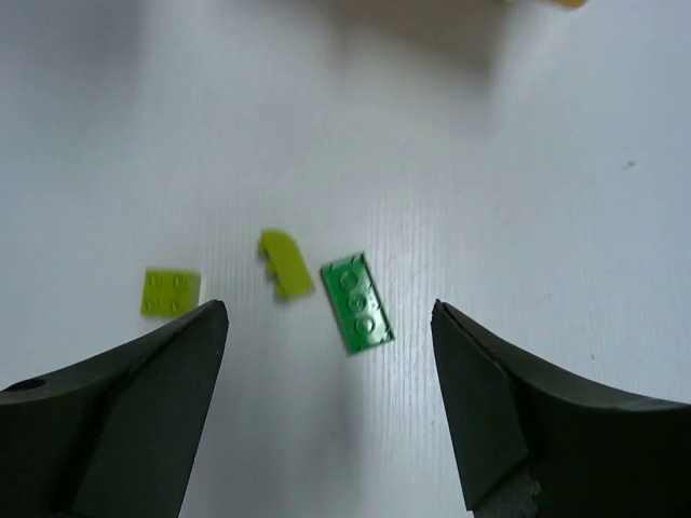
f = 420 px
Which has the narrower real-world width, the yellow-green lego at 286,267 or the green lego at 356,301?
the yellow-green lego

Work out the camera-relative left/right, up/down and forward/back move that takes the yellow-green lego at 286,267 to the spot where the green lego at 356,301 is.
right 4.5 centimeters / down 2.4 centimeters / forward 2.2 centimeters

